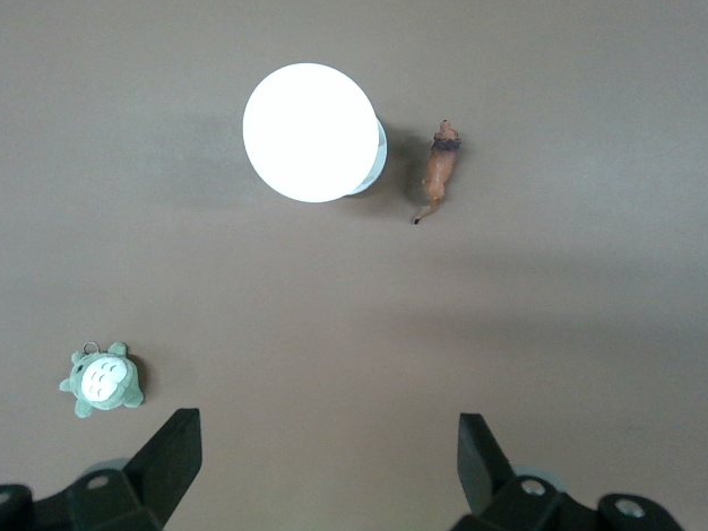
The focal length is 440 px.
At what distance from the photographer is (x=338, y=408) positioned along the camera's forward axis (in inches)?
25.47

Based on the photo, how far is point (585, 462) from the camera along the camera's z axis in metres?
0.634

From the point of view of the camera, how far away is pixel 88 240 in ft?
2.071

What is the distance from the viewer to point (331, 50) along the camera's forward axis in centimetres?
57.3

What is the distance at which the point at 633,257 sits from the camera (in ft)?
1.928

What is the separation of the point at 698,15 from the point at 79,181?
83.7 cm

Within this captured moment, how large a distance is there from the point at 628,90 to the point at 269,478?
0.744 m

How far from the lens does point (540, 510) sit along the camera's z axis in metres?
0.096

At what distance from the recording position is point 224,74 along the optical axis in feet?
1.920

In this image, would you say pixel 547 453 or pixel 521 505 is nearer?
pixel 521 505

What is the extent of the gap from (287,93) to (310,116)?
0.086 feet

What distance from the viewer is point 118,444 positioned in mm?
680

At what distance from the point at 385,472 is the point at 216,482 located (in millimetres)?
265

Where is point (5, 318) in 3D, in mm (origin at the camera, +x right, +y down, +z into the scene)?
(-524, 79, 656)

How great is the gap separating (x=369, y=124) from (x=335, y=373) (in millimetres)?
382

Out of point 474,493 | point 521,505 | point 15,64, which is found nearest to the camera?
point 521,505

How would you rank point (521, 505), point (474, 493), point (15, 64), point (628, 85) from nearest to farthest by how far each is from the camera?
point (521, 505) → point (474, 493) → point (628, 85) → point (15, 64)

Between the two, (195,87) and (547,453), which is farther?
(547,453)

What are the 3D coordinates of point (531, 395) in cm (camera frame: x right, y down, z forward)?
(25.5, 18.9, 62.5)

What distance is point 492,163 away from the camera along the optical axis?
0.582 m

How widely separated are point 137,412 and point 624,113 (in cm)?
81.2

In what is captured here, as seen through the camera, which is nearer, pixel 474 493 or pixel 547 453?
pixel 474 493

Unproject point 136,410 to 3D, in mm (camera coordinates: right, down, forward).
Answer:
(-335, 224, 669)
